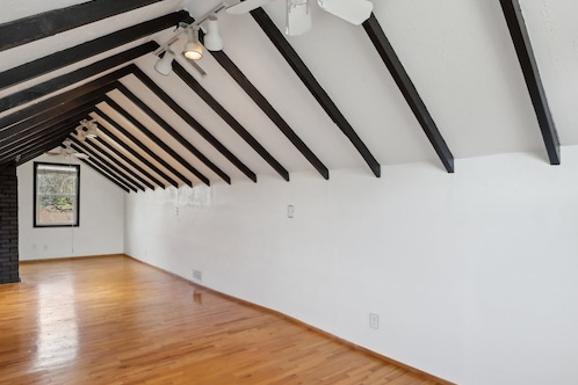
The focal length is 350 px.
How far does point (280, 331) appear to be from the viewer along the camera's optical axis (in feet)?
13.9

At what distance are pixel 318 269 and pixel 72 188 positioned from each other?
8.26 m

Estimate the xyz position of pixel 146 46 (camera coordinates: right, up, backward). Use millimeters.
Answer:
(-1396, 1438, -3689)

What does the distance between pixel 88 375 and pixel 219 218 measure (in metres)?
3.19

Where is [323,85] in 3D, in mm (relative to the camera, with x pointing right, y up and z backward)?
(295, 897, -3000)

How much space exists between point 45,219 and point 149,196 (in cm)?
288

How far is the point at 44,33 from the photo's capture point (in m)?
2.00

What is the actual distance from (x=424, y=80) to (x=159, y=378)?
325 centimetres

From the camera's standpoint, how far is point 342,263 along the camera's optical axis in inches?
153

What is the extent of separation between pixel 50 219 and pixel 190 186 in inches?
193

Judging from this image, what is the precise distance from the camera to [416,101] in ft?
8.34

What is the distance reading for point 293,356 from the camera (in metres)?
3.52

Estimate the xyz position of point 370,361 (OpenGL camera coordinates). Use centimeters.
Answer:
(81, -167, -340)

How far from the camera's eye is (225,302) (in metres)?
5.54

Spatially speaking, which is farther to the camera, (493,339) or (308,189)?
(308,189)

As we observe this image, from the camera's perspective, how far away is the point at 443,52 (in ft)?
7.36

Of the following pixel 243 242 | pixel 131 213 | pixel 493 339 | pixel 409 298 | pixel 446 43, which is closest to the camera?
pixel 446 43

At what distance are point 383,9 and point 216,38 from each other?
1.28 m

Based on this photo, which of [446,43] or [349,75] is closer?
[446,43]

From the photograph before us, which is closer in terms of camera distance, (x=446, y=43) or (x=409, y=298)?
(x=446, y=43)

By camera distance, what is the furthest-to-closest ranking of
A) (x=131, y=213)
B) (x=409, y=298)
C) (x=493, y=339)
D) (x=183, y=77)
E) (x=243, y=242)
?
1. (x=131, y=213)
2. (x=243, y=242)
3. (x=183, y=77)
4. (x=409, y=298)
5. (x=493, y=339)

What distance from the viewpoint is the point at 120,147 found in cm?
739

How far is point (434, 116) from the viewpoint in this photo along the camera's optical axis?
8.81ft
